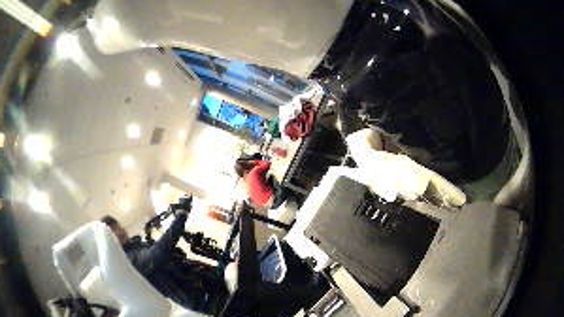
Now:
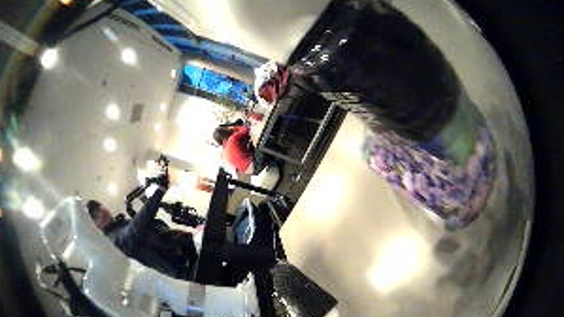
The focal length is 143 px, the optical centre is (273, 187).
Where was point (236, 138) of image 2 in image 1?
[257, 172]
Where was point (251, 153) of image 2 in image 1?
[270, 187]
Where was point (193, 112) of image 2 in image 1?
[209, 141]
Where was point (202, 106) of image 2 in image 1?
[219, 136]
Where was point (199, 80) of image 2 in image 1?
[217, 110]
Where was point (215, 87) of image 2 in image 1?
[232, 119]
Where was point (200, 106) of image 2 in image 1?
[217, 136]
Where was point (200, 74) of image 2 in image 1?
[219, 105]
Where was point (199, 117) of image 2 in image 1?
[214, 147]
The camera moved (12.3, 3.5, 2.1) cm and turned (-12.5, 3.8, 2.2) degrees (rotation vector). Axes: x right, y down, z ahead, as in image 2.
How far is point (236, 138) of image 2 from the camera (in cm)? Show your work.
Same point in image 1: (257, 172)
Lens distortion: small
Corrected for the turn = (257, 172) rotated by (12.5, -3.8, -2.2) degrees = (245, 140)
Shift in x = 245 - 236 = 9 px, too small to triangulate
Depth by eye ≈ 179.2 cm
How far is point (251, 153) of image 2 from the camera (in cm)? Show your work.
Same point in image 1: (270, 187)
Lens distortion: small
Corrected for the turn = (270, 187) rotated by (12.5, -3.8, -2.2) degrees = (260, 156)
Shift in x = 260 - 251 = 9 px, too small to triangulate
Depth by eye ≈ 192.9 cm
